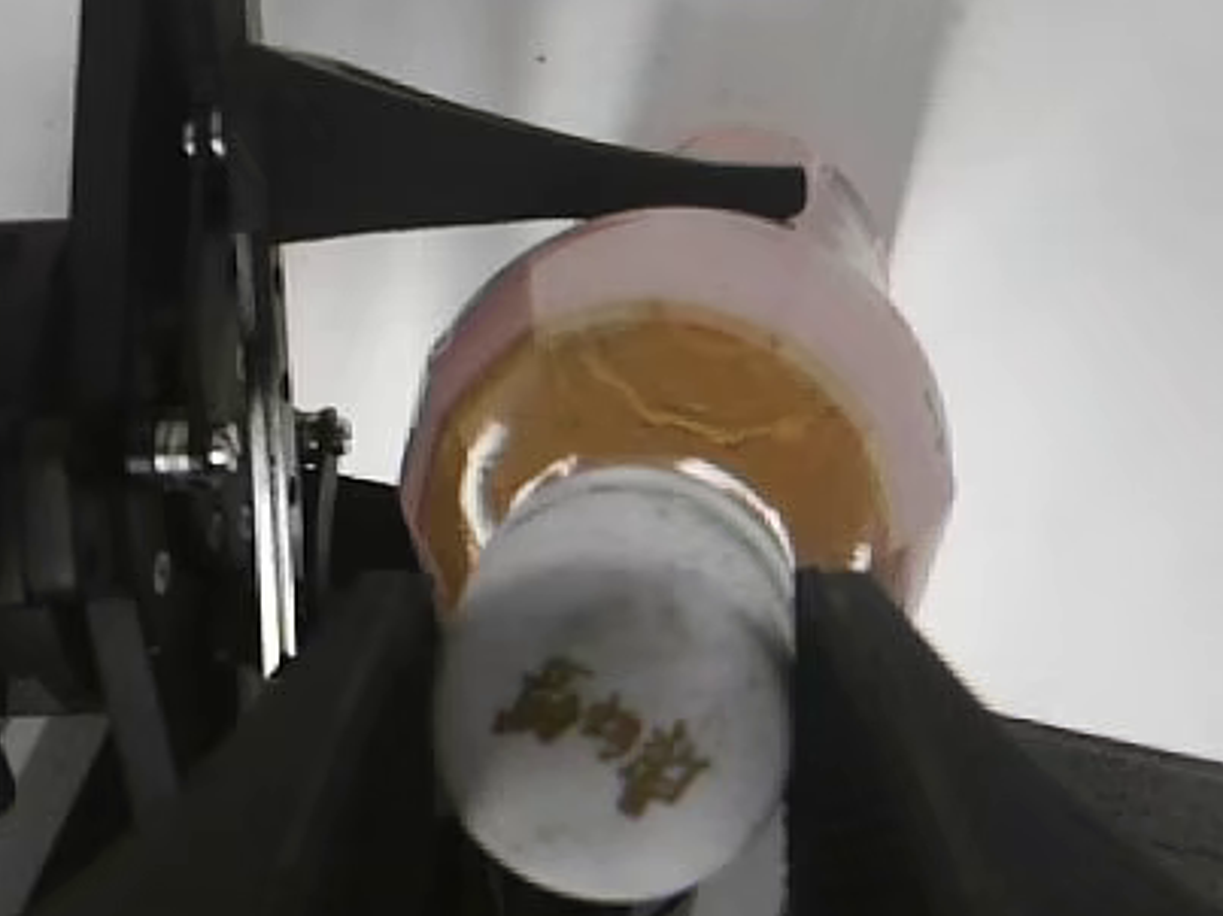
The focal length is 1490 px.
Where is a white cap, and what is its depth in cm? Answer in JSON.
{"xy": [620, 632], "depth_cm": 11.3}
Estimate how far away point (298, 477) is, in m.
0.217
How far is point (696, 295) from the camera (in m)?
0.155
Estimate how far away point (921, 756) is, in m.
0.088
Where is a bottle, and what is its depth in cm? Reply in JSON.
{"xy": [681, 410], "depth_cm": 14.8}
